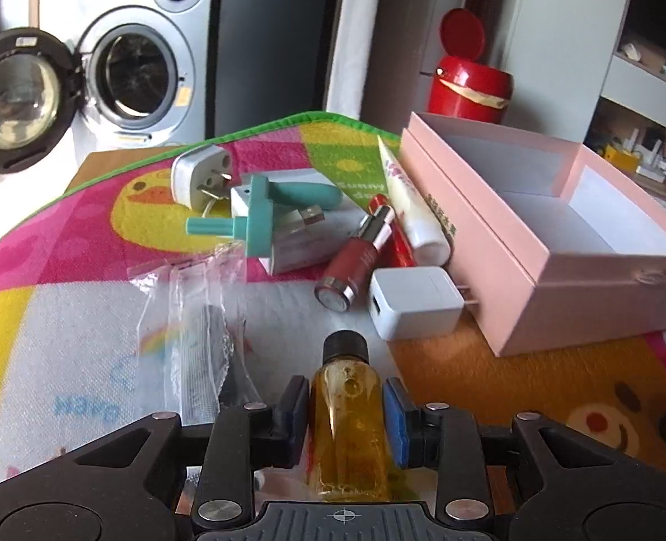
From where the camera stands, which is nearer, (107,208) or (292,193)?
(292,193)

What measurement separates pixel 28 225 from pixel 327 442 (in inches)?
11.39

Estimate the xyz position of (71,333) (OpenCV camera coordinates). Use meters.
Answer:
(-0.133, 0.030, 0.181)

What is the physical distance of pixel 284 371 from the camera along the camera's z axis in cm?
19.0

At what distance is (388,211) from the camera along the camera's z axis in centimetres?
25.2

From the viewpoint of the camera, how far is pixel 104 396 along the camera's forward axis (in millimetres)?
158

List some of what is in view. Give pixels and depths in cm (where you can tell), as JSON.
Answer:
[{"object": "clear plastic bag", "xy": [195, 333]}, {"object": "white tube", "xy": [414, 198], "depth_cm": 27.6}, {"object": "red lipstick", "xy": [356, 260], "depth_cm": 22.5}, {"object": "washing machine", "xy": [139, 63], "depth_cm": 122.3}, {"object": "white plug adapter", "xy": [199, 177], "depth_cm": 27.7}, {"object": "colourful mat", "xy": [62, 282], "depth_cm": 20.7}]

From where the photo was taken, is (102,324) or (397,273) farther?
(397,273)

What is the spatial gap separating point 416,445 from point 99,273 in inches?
8.00

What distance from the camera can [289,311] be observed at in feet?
0.732

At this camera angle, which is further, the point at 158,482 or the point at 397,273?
the point at 397,273

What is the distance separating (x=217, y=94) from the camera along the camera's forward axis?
1212 mm

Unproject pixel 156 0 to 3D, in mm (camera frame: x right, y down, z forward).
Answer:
(-548, -841, 1017)

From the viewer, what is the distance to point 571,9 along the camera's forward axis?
1.194 meters

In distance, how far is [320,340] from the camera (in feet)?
0.690

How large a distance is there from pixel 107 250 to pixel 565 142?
0.413 metres

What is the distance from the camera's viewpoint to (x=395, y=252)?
9.68 inches

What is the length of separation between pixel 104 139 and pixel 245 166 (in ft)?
4.249
